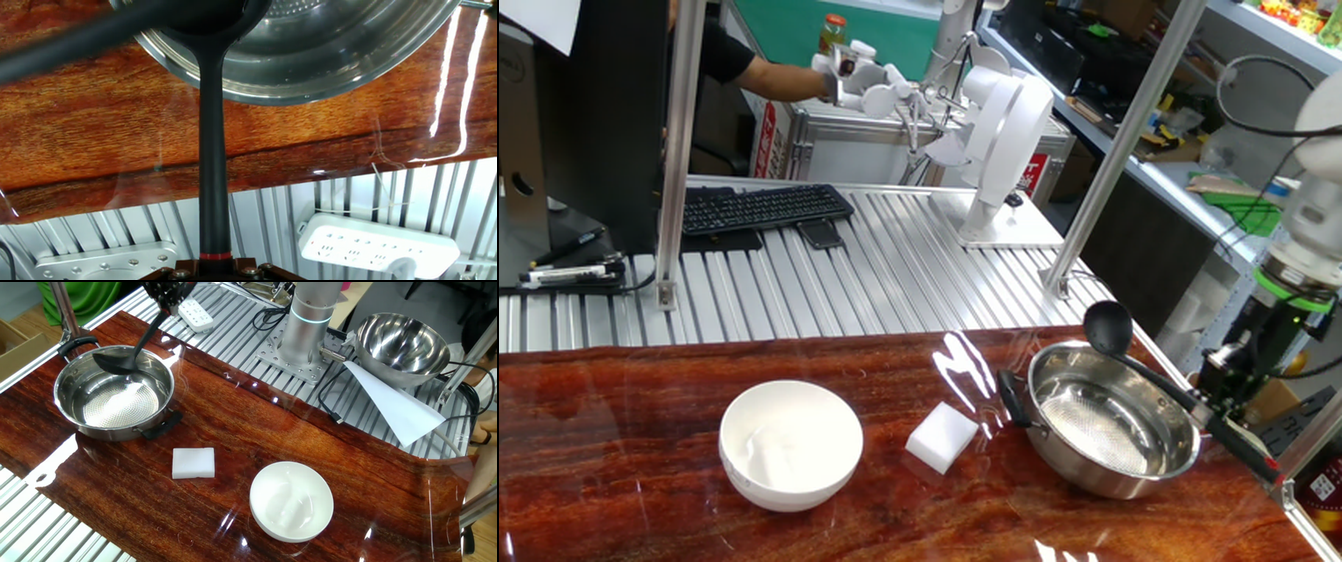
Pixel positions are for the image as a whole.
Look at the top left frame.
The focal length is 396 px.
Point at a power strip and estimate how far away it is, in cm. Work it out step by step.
Position in the image: (374, 251)
Endpoints: (303, 233), (454, 261)
Apparent size = sqrt((454 - 303)**2 + (261 - 233)**2) = 154 px
True size ~ 24.4 cm
Distance = focal length * true size / apparent size = 396 * 24.4 / 154 = 62.7 cm
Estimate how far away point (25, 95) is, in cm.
44.8
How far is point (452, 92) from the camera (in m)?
0.459
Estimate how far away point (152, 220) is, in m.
0.575
